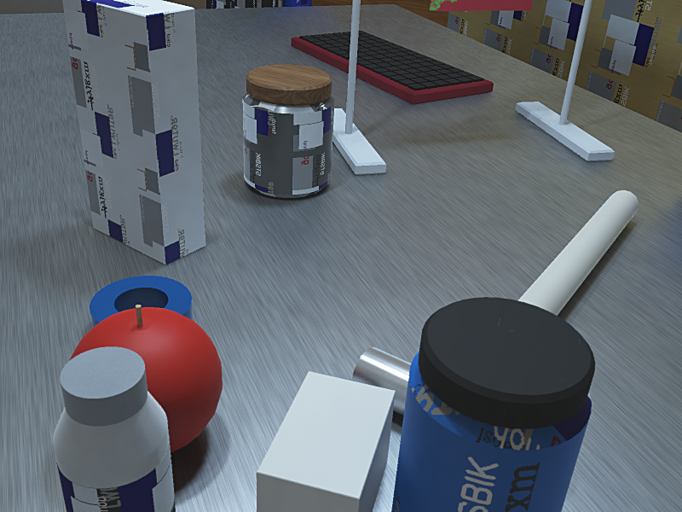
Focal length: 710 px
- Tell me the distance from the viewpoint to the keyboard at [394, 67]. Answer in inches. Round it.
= 37
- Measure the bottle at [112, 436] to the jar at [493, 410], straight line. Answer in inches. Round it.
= 5
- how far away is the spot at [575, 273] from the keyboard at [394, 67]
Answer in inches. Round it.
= 21
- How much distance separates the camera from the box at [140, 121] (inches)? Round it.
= 18
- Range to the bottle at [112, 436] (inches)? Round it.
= 10
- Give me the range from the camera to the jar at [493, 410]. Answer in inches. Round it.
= 9
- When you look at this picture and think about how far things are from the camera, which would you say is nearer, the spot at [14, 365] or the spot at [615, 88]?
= spot at [14, 365]
